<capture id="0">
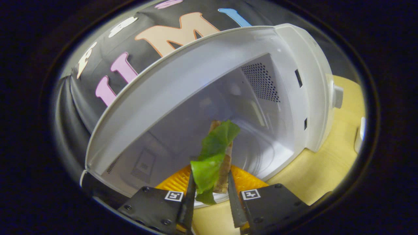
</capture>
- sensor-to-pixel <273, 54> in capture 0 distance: 0.067 m.
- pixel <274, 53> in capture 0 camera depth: 0.067 m.
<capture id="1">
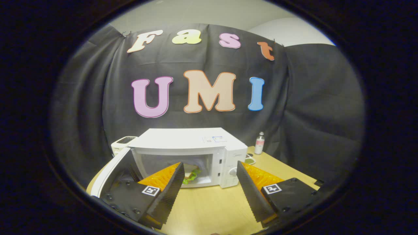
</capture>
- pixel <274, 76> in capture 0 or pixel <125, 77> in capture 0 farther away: Pixel <125, 77> in capture 0.
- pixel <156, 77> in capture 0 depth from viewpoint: 0.056 m.
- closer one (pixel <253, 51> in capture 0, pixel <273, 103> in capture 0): Pixel <253, 51> in capture 0.
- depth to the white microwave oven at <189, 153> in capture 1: 0.325 m.
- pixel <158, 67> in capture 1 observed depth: 0.565 m.
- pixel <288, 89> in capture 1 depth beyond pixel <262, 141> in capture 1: 0.118 m.
